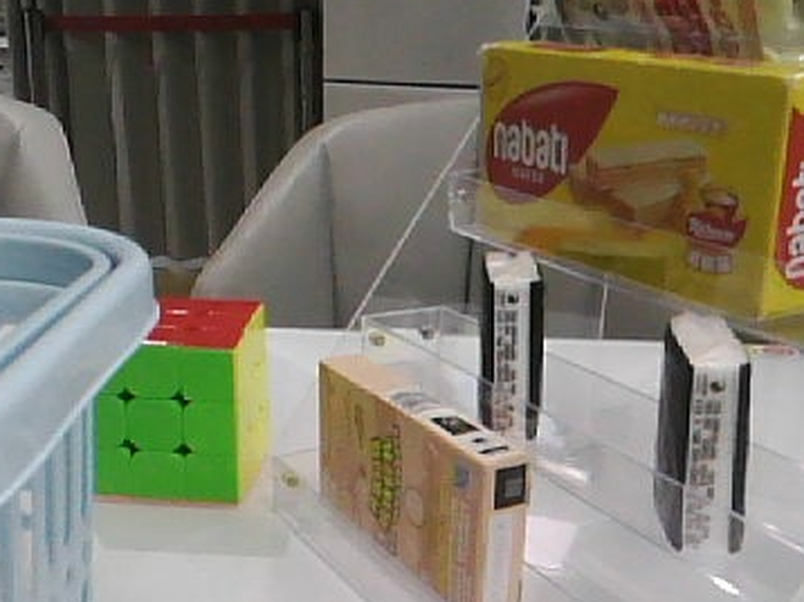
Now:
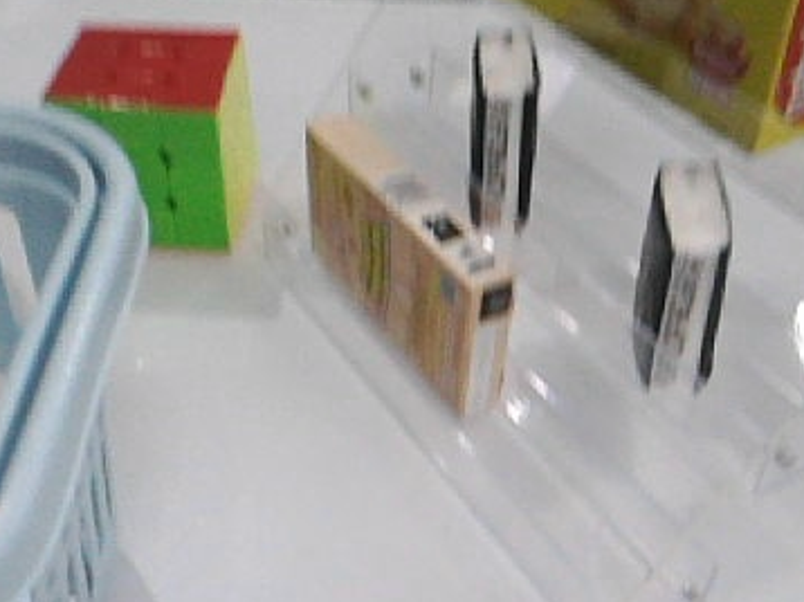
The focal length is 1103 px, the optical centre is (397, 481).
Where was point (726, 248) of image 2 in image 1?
[746, 368]
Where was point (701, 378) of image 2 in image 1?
[738, 532]
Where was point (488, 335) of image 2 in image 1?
[504, 527]
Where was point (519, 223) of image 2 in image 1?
[531, 426]
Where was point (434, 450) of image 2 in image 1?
out of view
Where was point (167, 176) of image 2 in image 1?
[181, 417]
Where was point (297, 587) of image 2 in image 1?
out of view
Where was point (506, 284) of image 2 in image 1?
[521, 465]
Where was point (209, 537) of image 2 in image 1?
out of view
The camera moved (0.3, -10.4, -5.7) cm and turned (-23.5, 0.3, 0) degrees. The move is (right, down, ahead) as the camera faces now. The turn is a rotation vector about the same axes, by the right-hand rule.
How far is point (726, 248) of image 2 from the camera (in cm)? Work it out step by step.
Match in image 1: (746, 368)
Lens distortion: small
Without the rotation = (746, 368) rotated by (23.5, -0.3, 0) degrees = (788, -139)
Parallax in y = -139 - 248 = -387 px
Pixels from centre = -139 - 481 = -620 px
Depth = (focal length * move down - pixels from centre * move ahead) / parallax = (1103 * (-10.4) - (-620) * (-5.7)) / (-387) = (-11471.2 - 3534) / (-387) = -15005.2 / (-387) = 38.8 cm
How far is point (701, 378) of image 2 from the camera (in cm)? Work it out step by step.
Match in image 1: (738, 532)
Lens distortion: small
Without the rotation = (738, 532) rotated by (23.5, -0.3, 0) degrees = (755, 61)
Parallax in y = 61 - 378 = -317 px
Pixels from centre = 61 - 481 = -420 px
Depth = (focal length * move down - pixels from centre * move ahead) / parallax = (1103 * (-10.4) - (-420) * (-5.7)) / (-317) = (-11471.2 - 2394) / (-317) = -13865.2 / (-317) = 43.7 cm
